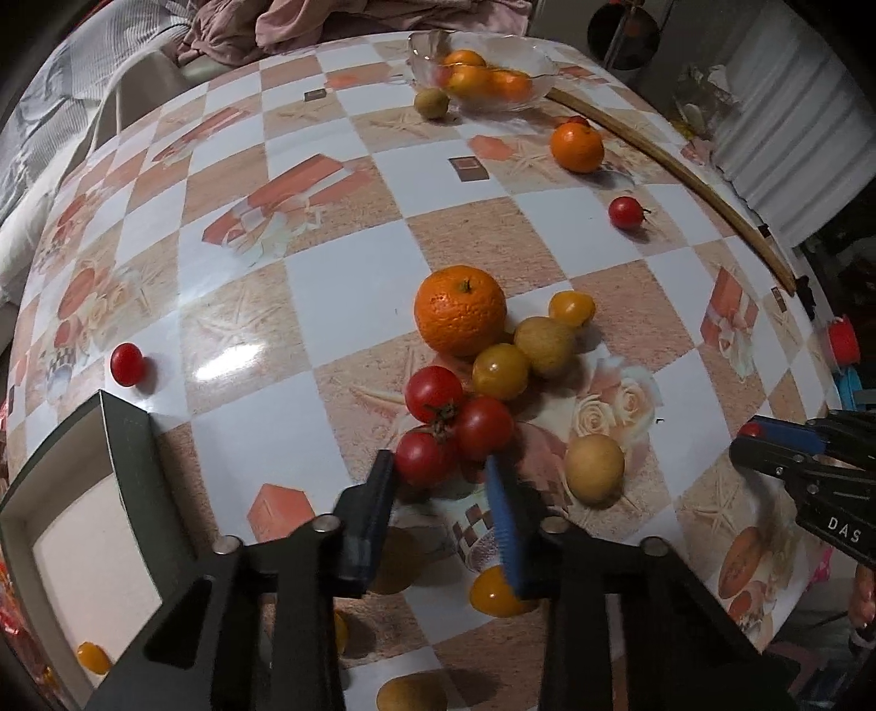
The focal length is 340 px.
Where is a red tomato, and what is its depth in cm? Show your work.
Location: (433, 391)
Edges: (404, 398), (462, 389)
Span in pixels = √((462 - 404)² + (398 - 389)²) = 59 px
Real span ≈ 2.1 cm
Distance from the camera = focal length · real span / span in pixels = 340 · 2.1 / 59 = 12.1 cm
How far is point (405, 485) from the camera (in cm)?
12.5
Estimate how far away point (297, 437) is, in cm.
12.6
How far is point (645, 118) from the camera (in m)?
0.251
